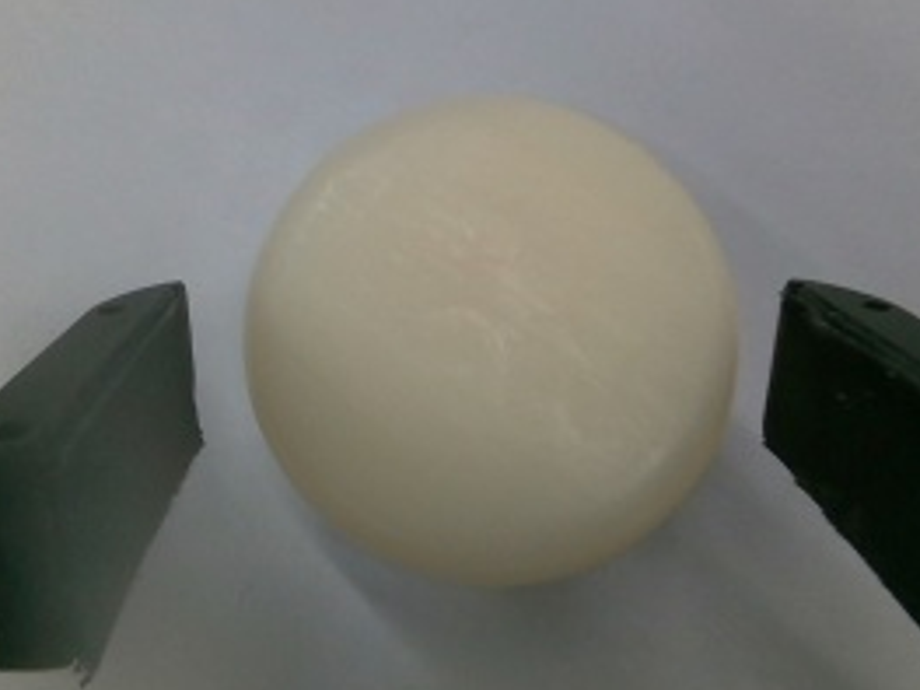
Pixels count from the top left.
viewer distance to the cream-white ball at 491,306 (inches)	4
